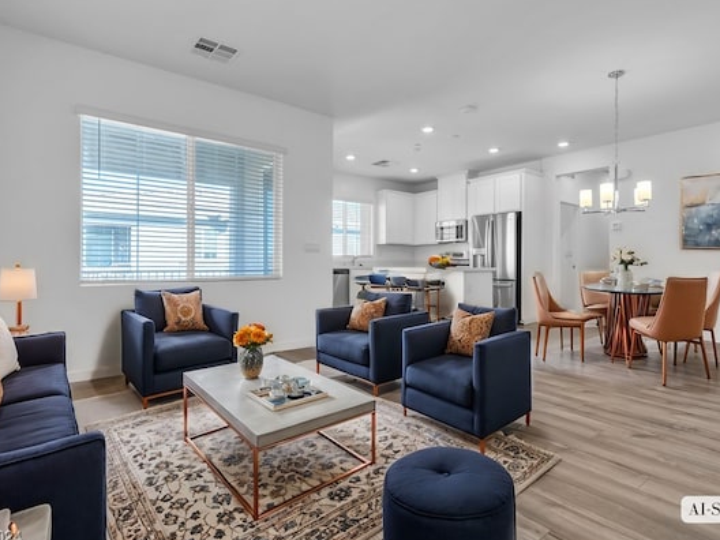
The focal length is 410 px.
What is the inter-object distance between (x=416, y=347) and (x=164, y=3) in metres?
3.03

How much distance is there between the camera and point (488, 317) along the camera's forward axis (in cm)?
283

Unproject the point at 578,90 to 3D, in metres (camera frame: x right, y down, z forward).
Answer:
(2.30, -1.88, 4.15)

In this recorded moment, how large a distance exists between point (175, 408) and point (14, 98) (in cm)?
281

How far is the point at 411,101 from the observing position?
4.61 metres

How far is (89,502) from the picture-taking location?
1.26m

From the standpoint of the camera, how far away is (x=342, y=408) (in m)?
2.09

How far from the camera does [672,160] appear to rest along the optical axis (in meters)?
5.38

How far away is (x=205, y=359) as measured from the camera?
335 cm

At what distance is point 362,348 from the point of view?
3397mm

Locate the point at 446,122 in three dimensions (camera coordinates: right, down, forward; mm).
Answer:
(1134, -1926, 5246)

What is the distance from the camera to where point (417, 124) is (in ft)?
17.7

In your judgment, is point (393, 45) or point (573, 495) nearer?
point (573, 495)

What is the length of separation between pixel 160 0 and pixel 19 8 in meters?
1.10

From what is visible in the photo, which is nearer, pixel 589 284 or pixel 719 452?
pixel 719 452

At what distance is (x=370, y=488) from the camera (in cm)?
202

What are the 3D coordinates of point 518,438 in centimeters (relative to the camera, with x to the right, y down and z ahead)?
(100, 105, 253)

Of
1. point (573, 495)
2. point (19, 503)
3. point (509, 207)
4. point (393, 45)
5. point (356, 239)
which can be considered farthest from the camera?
point (356, 239)

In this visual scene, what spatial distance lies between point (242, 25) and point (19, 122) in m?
1.98

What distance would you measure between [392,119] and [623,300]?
348 cm

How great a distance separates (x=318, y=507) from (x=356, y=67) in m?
3.57

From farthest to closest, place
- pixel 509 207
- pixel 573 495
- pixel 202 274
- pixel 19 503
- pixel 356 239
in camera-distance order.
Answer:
pixel 356 239
pixel 509 207
pixel 202 274
pixel 573 495
pixel 19 503

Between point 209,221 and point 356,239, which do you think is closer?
point 209,221
